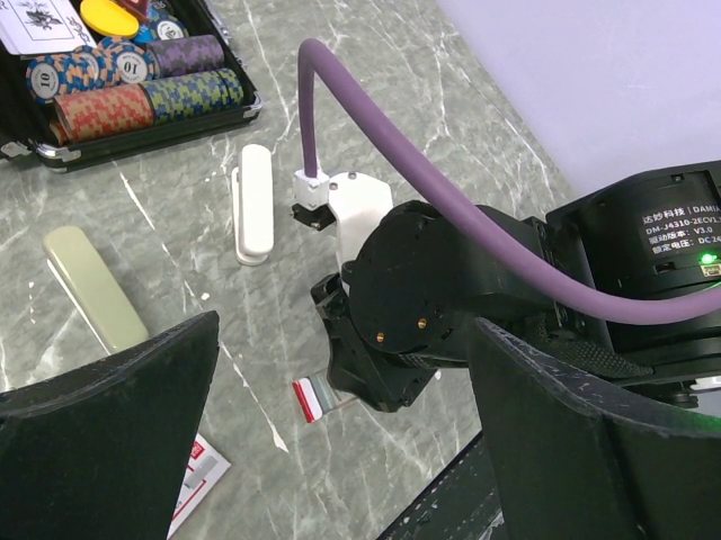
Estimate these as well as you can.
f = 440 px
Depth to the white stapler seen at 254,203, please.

39.4cm

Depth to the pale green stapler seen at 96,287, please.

31.3cm

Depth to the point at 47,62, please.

37.1cm

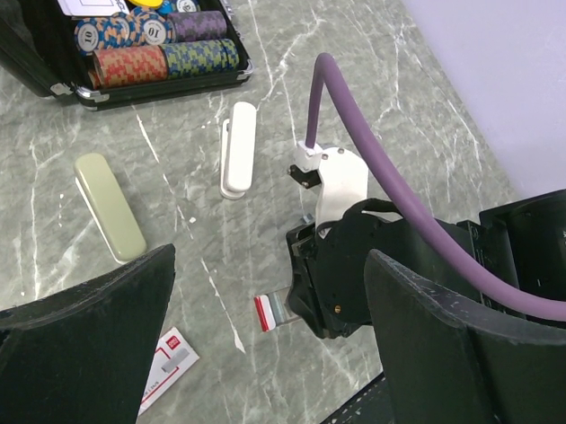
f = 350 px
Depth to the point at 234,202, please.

41.4cm

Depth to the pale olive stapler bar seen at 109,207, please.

31.4cm

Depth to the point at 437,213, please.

55.2cm

